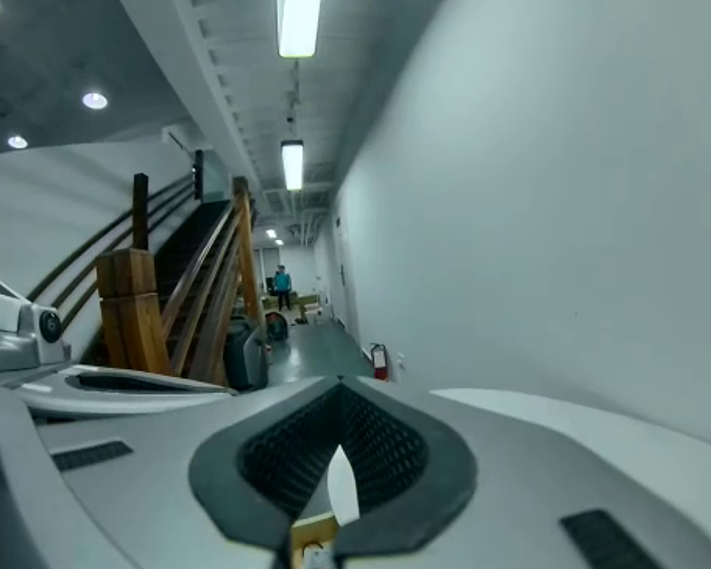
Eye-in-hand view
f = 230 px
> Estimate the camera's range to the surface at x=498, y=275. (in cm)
71.9 centimetres.
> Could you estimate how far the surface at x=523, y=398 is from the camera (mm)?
518 millimetres.
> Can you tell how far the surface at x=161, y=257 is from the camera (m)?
2.665 metres.
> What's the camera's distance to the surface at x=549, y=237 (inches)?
20.2 inches.
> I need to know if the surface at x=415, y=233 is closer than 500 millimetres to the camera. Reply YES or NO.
NO.
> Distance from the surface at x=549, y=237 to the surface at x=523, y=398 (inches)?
16.6 inches.
